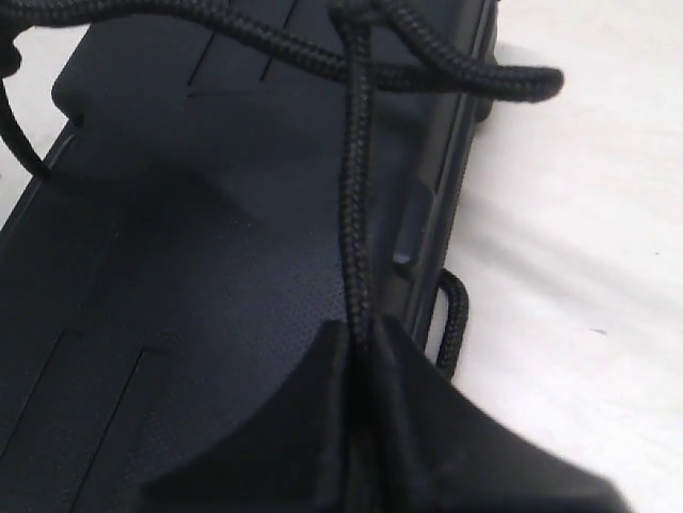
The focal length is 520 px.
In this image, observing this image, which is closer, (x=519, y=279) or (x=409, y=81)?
(x=409, y=81)

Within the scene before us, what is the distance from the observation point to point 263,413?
3.04 inches

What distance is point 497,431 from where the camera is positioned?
7.0 centimetres

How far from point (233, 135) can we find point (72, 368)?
9.7 centimetres

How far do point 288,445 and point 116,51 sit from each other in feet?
0.796

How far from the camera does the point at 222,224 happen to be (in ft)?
0.585

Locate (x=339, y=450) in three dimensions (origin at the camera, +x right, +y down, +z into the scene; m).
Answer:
(0.000, 0.027, 0.067)

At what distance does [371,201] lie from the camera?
0.159 meters

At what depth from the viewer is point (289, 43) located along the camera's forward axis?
0.126 metres

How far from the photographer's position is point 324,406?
78 mm

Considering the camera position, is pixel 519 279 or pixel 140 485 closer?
pixel 140 485

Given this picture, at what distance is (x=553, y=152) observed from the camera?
0.691ft

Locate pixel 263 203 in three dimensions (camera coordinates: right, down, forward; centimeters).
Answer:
(-2.6, -1.1, 17.6)

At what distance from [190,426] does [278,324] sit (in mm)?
37

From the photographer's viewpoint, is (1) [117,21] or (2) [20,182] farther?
(2) [20,182]

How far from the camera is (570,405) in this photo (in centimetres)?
16.3

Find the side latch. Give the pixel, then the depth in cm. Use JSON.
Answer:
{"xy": [411, 229], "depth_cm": 15.7}

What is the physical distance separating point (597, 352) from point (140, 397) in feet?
0.464
